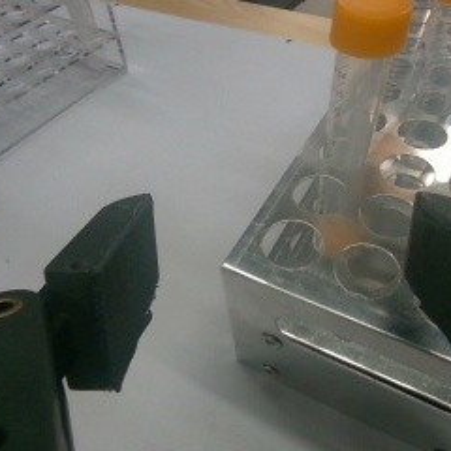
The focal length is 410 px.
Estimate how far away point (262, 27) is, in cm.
42.7
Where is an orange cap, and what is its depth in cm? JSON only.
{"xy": [371, 23], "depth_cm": 10.5}
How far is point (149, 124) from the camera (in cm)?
29.1
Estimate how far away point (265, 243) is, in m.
0.128
